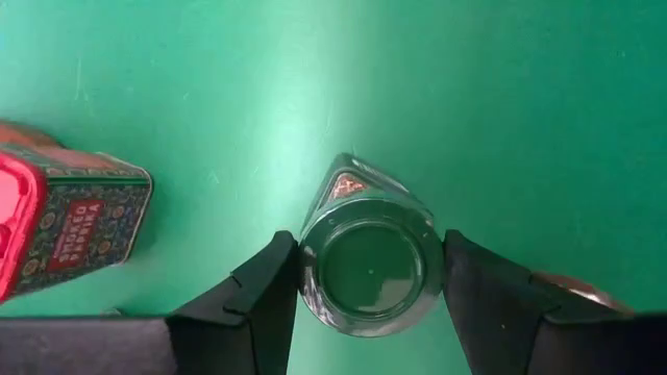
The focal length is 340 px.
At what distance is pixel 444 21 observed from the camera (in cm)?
20.2

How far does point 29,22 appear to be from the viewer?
0.212 meters

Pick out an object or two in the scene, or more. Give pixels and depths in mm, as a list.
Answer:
- dark-capped spice jar [371, 268]: 106 mm
- red-lidded tin [64, 213]: 158 mm

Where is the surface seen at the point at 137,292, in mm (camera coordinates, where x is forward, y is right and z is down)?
(221, -132, 67)

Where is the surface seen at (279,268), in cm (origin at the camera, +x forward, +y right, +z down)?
(7.7, -1.3, 1.8)

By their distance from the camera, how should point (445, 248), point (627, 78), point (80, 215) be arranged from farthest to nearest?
point (627, 78), point (80, 215), point (445, 248)

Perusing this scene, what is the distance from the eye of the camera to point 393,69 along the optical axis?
0.205 m

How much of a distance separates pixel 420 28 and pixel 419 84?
34mm

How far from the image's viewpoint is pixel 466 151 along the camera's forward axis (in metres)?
0.205

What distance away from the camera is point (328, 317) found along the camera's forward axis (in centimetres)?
10.8

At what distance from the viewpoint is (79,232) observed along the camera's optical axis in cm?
17.3

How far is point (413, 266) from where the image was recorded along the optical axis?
106 mm

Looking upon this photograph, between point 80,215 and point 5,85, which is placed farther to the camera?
point 5,85

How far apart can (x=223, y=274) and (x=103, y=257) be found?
0.070m

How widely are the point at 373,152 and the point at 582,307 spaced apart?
156 millimetres

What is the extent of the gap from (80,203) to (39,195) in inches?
1.01

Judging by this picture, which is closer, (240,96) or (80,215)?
(80,215)

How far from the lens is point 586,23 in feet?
0.650
